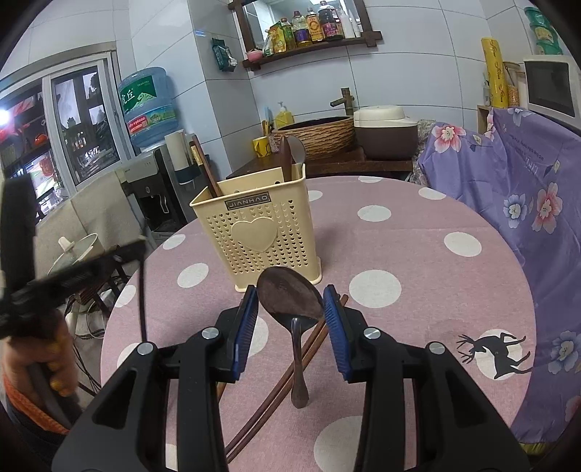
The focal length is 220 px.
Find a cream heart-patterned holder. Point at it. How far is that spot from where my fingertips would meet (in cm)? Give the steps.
Where the fingertips would meet: at (292, 295), depth ≈ 12.9 cm
Cream heart-patterned holder: at (259, 227), depth ≈ 25.9 cm
Forward = object depth − fingertip depth = 25.9 − 12.9 = 13.0 cm
Right of the fingertips ≈ -3.8 cm
Down from the fingertips ≈ -4.5 cm
Straight-line distance = √(forward² + right² + down²) = √(13.0² + (-3.8)² + (-4.5)²) = 14.3 cm
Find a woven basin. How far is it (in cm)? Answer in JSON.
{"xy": [325, 135], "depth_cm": 77.6}
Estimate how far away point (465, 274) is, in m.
0.24
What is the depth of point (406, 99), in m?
0.88
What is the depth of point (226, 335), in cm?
7.8
